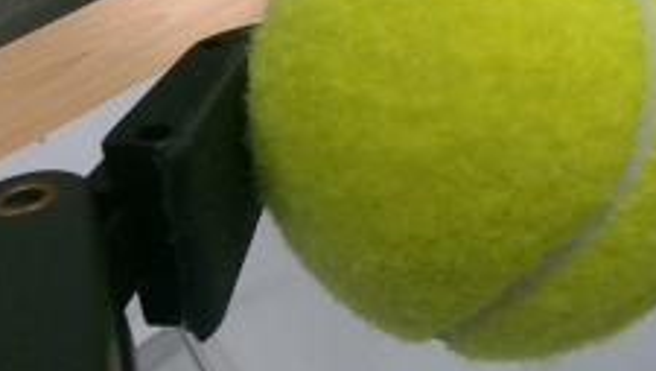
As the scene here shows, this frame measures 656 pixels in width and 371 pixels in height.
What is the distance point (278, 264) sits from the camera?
28.9cm

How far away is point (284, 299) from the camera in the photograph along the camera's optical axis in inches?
11.05

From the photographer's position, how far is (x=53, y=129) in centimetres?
38.1

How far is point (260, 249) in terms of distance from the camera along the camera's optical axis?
0.967ft

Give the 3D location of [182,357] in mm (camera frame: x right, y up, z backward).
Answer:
(-56, -68, -275)

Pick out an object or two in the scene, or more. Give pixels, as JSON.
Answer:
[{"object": "tennis ball", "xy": [497, 103]}]

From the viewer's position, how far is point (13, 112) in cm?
39.2

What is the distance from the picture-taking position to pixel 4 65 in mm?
414

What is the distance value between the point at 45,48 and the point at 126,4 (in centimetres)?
5.4

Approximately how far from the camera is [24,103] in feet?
1.29

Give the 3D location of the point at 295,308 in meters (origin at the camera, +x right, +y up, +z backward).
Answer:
(-0.012, -0.051, -0.278)

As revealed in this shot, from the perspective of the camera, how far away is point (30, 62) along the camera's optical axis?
0.41 metres
